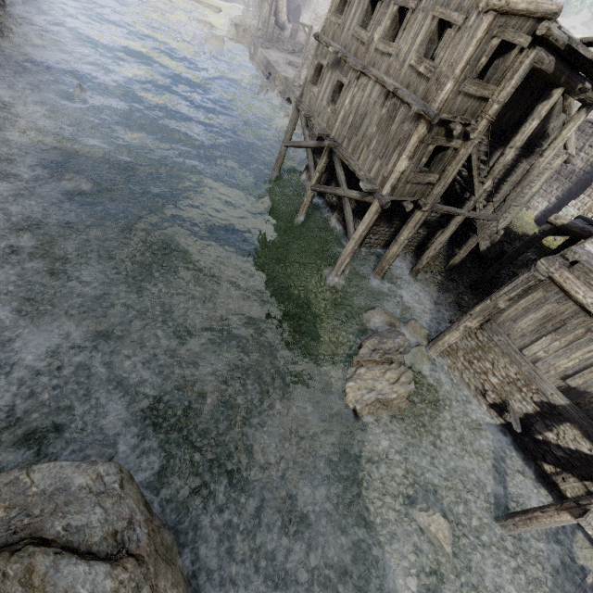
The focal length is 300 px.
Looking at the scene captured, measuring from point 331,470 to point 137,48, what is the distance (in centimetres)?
3921

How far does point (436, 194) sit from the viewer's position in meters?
11.4

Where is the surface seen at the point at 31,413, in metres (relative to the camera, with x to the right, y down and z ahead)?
(-6.19, 2.73, 6.91)

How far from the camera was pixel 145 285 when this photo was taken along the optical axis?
34.6 ft

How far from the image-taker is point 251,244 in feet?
46.4

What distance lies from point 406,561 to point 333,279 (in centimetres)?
962

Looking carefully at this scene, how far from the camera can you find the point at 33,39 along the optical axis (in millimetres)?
21172

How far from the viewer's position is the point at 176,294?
10.7 m

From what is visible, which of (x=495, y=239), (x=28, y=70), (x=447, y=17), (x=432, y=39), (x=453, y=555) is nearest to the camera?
(x=453, y=555)

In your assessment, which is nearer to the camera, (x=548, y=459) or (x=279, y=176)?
(x=548, y=459)

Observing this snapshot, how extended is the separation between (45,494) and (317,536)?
224 inches

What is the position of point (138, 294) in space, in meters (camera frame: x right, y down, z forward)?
(-5.42, -0.08, 10.16)

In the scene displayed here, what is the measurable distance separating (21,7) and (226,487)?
128 ft

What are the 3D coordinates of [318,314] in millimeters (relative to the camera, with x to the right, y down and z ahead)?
(893, 741, 12164)

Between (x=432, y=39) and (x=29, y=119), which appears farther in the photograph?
(x=29, y=119)

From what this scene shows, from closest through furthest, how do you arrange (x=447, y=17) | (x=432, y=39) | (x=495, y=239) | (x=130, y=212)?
(x=447, y=17)
(x=432, y=39)
(x=130, y=212)
(x=495, y=239)

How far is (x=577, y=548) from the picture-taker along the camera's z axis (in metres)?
8.26

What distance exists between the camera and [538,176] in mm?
16203

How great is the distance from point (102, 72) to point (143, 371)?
25789 millimetres

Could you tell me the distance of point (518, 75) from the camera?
885cm

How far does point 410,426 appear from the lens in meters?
9.71

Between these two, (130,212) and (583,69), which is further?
(130,212)

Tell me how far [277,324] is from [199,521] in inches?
245
